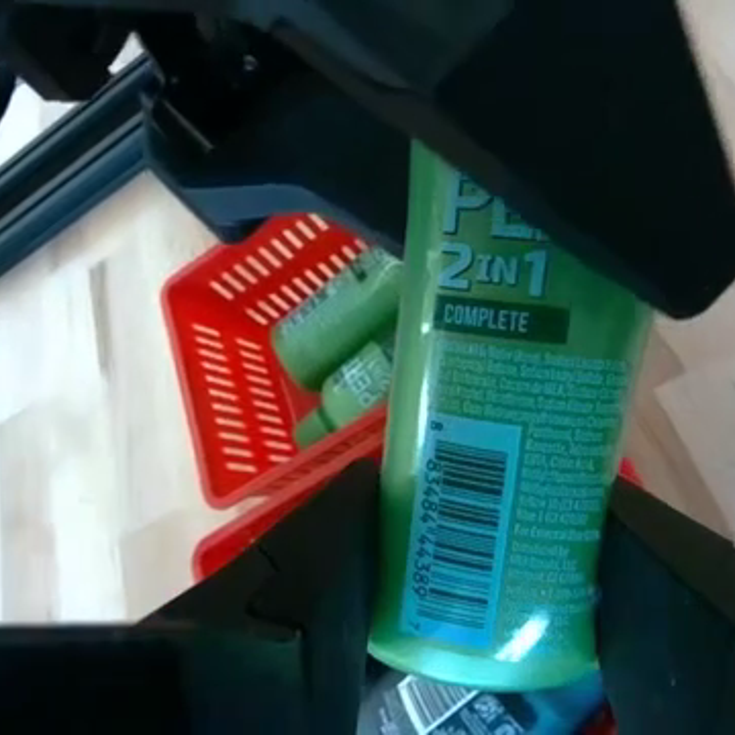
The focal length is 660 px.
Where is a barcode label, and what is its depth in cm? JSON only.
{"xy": [472, 448], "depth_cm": 8.2}
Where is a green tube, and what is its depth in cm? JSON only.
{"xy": [521, 327], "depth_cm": 8.0}
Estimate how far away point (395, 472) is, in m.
0.089
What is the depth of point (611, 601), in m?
0.085
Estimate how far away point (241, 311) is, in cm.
34.2
